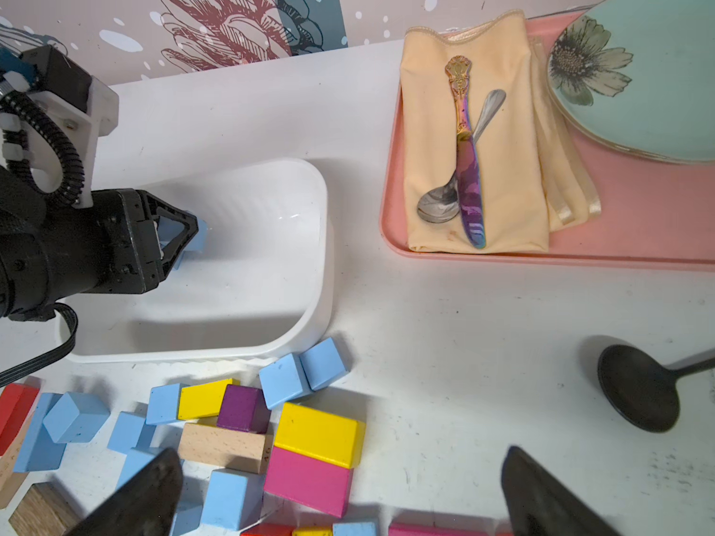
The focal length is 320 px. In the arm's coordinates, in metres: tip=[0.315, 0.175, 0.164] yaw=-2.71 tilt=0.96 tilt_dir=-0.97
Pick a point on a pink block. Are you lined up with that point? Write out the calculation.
Pink block: pixel (308, 481)
Going straight down, the gripper lands at: (395, 460)
Error right in the image ≈ -0.060 m
Error up in the image ≈ -0.012 m
Image right, in the arm's axes = (cos(yaw), sin(yaw)) = (cos(-2.71), sin(-2.71)) = (-0.908, -0.418)
Image up, in the arm's axes = (-sin(yaw), cos(yaw)) = (0.418, -0.908)
Move = error right × image right + error up × image up = -0.060 × (-0.908, -0.418) + (-0.012) × (0.418, -0.908) = (0.049, 0.036) m
Target = tip + move = (0.315, 0.175) + (0.049, 0.036) = (0.364, 0.211) m
Length of the move = √(0.049² + 0.036²) = 0.061 m
Lined up (within 0.02 m)? 0.061 ≥ 0.02, so no
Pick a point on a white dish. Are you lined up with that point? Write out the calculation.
White dish: pixel (245, 301)
Going straight down, the gripper lands at: (395, 460)
Error right in the image ≈ -0.134 m
Error up in the image ≈ 0.127 m
Image right, in the arm's axes = (cos(yaw), sin(yaw)) = (cos(-2.71), sin(-2.71)) = (-0.908, -0.418)
Image up, in the arm's axes = (-sin(yaw), cos(yaw)) = (0.418, -0.908)
Move = error right × image right + error up × image up = -0.134 × (-0.908, -0.418) + 0.127 × (0.418, -0.908) = (0.175, -0.059) m
Target = tip + move = (0.315, 0.175) + (0.175, -0.059) = (0.490, 0.116) m
Length of the move = √(0.175² + (-0.059)²) = 0.185 m
Lined up (within 0.02 m)? 0.185 ≥ 0.02, so no
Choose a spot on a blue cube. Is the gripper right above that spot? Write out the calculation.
Blue cube: pixel (232, 506)
Going straight down, the gripper lands at: (395, 460)
Error right in the image ≈ -0.108 m
Error up in the image ≈ -0.026 m
Image right, in the arm's axes = (cos(yaw), sin(yaw)) = (cos(-2.71), sin(-2.71)) = (-0.908, -0.418)
Image up, in the arm's axes = (-sin(yaw), cos(yaw)) = (0.418, -0.908)
Move = error right × image right + error up × image up = -0.108 × (-0.908, -0.418) + (-0.026) × (0.418, -0.908) = (0.087, 0.069) m
Target = tip + move = (0.315, 0.175) + (0.087, 0.069) = (0.402, 0.244) m
Length of the move = √(0.087² + 0.069²) = 0.111 m
Lined up (within 0.02 m)? 0.111 ≥ 0.02, so no
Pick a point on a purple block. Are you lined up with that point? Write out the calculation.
Purple block: pixel (245, 413)
Going straight down, the gripper lands at: (395, 460)
Error right in the image ≈ -0.106 m
Error up in the image ≈ 0.029 m
Image right, in the arm's axes = (cos(yaw), sin(yaw)) = (cos(-2.71), sin(-2.71)) = (-0.908, -0.418)
Image up, in the arm's axes = (-sin(yaw), cos(yaw)) = (0.418, -0.908)
Move = error right × image right + error up × image up = -0.106 × (-0.908, -0.418) + 0.029 × (0.418, -0.908) = (0.108, 0.018) m
Target = tip + move = (0.315, 0.175) + (0.108, 0.018) = (0.423, 0.193) m
Length of the move = √(0.108² + 0.018²) = 0.109 m
Lined up (within 0.02 m)? 0.109 ≥ 0.02, so no
